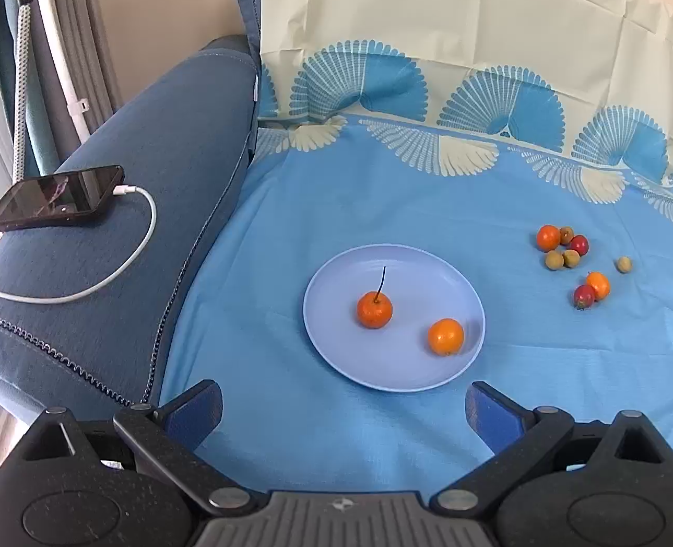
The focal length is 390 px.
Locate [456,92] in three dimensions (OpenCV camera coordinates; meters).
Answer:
(0.212, -0.327, 0.623)

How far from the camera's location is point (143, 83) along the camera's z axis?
83.7cm

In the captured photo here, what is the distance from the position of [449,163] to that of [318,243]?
28.9cm

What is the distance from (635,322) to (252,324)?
0.480m

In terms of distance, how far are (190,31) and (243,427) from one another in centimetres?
86.6

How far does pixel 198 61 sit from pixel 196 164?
0.972 ft

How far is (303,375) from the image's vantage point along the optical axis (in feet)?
1.163

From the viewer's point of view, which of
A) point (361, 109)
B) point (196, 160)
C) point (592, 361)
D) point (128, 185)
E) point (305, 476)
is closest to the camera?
point (305, 476)

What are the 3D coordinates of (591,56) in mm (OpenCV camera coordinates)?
(482, -423, 538)

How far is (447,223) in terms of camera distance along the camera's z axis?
52.0 centimetres

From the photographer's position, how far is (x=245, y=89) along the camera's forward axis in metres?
0.585

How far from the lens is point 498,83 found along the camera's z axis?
60.5 centimetres

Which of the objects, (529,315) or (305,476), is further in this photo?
(529,315)

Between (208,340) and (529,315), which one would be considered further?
(529,315)

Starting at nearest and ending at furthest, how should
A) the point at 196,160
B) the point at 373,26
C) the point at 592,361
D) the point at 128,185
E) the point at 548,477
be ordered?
the point at 548,477 → the point at 128,185 → the point at 592,361 → the point at 196,160 → the point at 373,26

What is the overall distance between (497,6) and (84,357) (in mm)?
757

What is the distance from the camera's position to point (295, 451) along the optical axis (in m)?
0.306

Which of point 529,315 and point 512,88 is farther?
point 512,88

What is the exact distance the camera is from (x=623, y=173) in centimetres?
62.1

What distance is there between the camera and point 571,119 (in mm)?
620

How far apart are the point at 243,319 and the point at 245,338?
0.074 feet

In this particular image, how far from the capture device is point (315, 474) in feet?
0.964

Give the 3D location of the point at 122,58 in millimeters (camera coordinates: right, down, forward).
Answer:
(-553, -560, 779)
